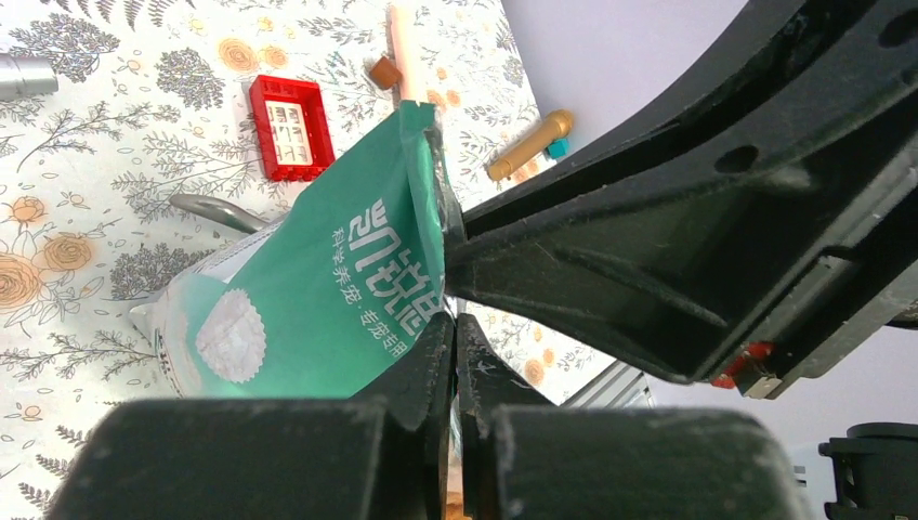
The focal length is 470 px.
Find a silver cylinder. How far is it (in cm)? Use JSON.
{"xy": [27, 73], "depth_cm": 33.9}
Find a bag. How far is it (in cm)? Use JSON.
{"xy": [294, 314], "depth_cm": 17.6}
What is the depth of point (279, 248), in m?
0.18
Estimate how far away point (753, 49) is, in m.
0.11
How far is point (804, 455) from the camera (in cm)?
68.4
